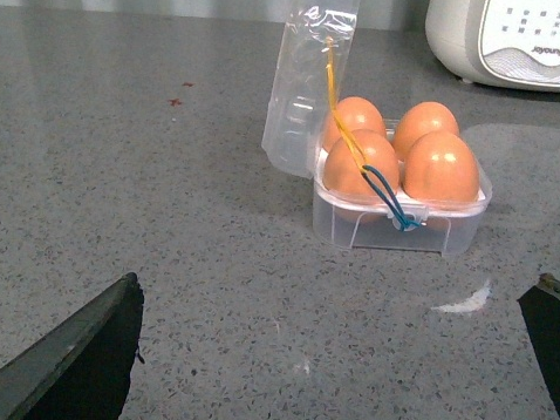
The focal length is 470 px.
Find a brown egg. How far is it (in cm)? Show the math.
Location: (441, 170)
Endpoints: (404, 169), (477, 169)
Span in pixels = 477 - 404 = 73 px
True span: about 3.9 cm
Distance from the camera = focal length * true span / span in pixels = 470 * 3.9 / 73 = 25.1 cm
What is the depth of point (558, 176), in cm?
35.7
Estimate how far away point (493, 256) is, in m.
0.269
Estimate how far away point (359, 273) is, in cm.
25.2
